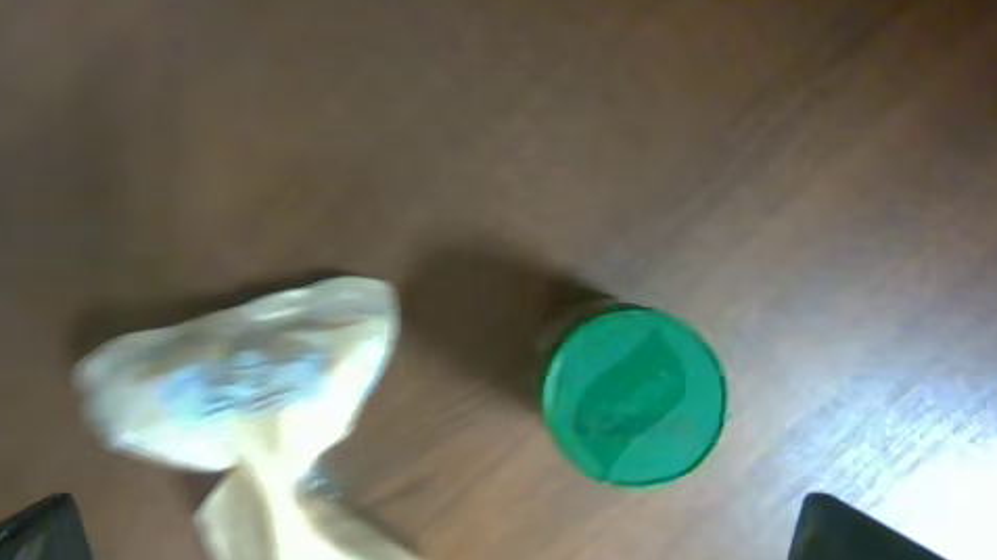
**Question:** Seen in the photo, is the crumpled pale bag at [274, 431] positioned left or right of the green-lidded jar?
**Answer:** left

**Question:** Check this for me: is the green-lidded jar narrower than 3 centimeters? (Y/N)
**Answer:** N

